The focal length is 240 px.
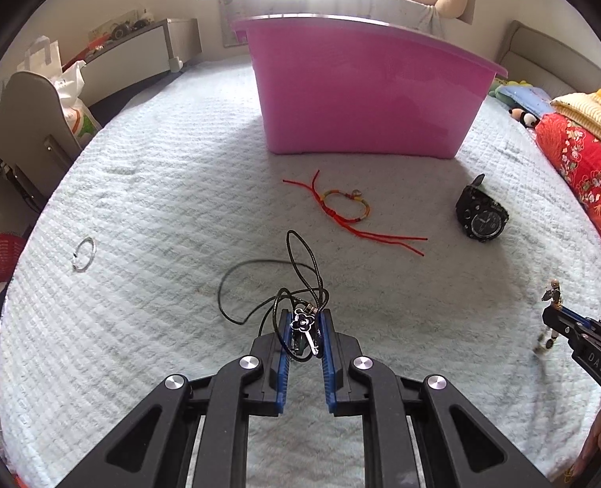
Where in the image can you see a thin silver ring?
(84, 254)

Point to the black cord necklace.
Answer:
(266, 283)

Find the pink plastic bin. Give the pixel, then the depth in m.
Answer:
[364, 89], 0.228 m

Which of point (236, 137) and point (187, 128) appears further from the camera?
point (187, 128)

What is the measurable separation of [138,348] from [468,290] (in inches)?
11.80

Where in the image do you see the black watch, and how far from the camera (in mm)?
(481, 216), 212 mm

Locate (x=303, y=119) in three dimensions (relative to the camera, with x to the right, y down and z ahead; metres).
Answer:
(0.003, -0.150, 0.265)

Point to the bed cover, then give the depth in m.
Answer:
(167,181), 0.286 m

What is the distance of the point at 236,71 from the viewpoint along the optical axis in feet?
2.18

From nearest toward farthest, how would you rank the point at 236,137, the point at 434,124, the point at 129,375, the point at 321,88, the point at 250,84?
the point at 129,375 → the point at 321,88 → the point at 434,124 → the point at 236,137 → the point at 250,84

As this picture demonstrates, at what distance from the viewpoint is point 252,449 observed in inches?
4.58

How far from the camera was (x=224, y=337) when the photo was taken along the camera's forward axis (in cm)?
16.7

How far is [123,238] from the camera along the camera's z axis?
0.749ft

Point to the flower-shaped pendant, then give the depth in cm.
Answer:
(303, 322), 11.9 cm

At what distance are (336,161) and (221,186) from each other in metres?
0.15

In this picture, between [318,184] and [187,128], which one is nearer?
[318,184]

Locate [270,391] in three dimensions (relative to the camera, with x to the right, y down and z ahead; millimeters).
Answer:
(-9, 45, 64)

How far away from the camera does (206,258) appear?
8.33 inches

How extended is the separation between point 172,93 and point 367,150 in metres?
0.65

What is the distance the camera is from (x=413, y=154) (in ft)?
1.03

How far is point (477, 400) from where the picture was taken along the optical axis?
125 millimetres

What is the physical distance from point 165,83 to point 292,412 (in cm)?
101.7

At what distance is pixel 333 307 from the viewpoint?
7.21 inches
